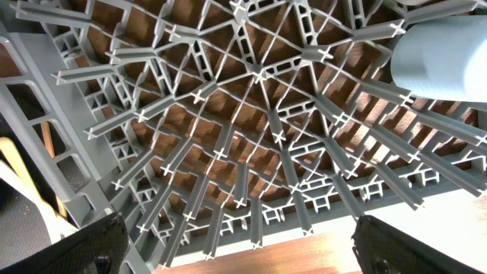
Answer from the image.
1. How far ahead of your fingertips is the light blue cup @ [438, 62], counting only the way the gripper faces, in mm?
~134mm.
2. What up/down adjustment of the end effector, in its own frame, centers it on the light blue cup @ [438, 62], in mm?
Up 44mm.
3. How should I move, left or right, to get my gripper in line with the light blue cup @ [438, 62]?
Right.
